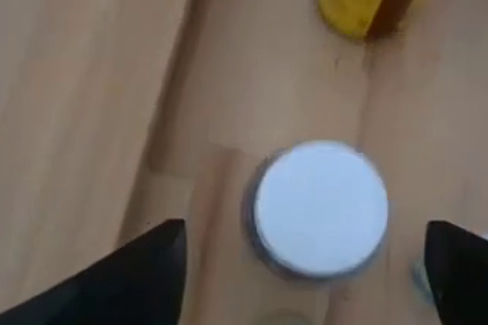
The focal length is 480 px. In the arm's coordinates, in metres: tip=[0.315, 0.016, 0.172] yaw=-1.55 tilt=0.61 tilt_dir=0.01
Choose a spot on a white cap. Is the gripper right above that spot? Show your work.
White cap: pixel (319, 205)
Going straight down, the gripper lands at: (299, 263)
Gap right in the image: about 0.007 m
Gap up in the image: about 0.021 m
Image right, in the arm's axes = (cos(yaw), sin(yaw)) = (cos(-1.55), sin(-1.55)) = (0.021, -1.000)
Image up, in the arm's axes = (-sin(yaw), cos(yaw)) = (1.000, 0.021)
Move = gap right * image right + gap up * image up = 0.007 * (0.021, -1.000) + 0.021 * (1.000, 0.021) = (0.021, -0.007) m
New position = tip + move = (0.315, 0.016) + (0.021, -0.007) = (0.336, 0.009) m
Distance to move = sqrt(0.021^2 + (-0.007)^2) = 0.022 m
Lined up (within 0.02 m)? 0.022 >= 0.02, so no
